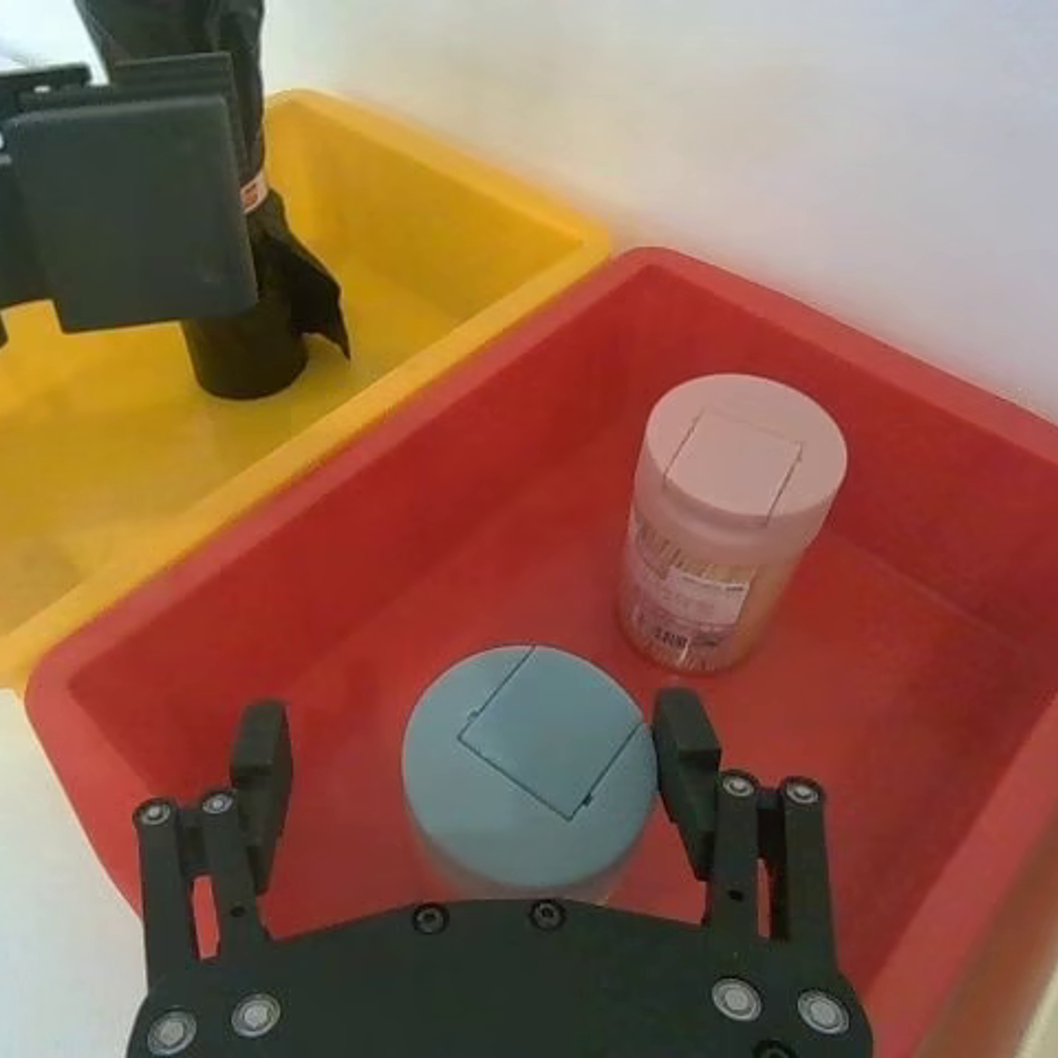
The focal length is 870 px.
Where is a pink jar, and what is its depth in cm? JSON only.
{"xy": [730, 519], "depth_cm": 20.6}
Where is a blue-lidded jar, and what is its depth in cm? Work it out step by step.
Location: (525, 752)
Endpoints: (402, 770), (657, 770)
Size in the image = 657 - 402 = 255 px
Actual size ≈ 4.7 cm
Distance from the camera = focal length × actual size / size in the image = 870 × 4.7 / 255 = 16.0 cm
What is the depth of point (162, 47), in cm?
23.4
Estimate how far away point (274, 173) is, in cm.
38.1
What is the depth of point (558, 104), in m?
0.311
